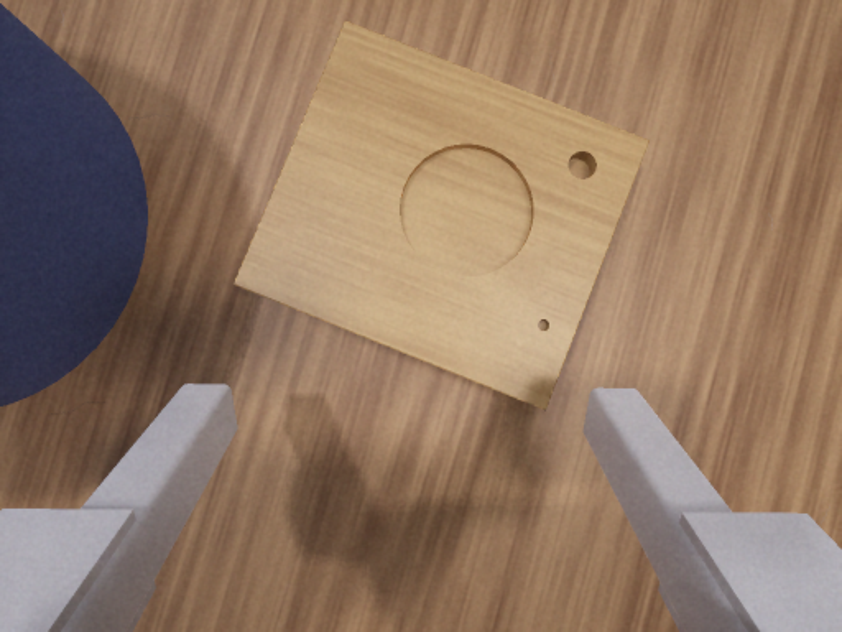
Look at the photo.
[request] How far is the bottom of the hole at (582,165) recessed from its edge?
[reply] 0.007 meters
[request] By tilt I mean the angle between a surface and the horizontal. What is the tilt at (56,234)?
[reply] 87 degrees
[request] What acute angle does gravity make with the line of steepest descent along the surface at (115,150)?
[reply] 4 degrees
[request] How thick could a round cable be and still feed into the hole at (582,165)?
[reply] 0.010 meters
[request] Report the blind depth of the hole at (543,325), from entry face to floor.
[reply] 0.005 meters
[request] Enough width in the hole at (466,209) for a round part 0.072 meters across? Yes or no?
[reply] no
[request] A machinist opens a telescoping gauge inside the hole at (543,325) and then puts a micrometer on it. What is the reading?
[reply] 0.004 meters
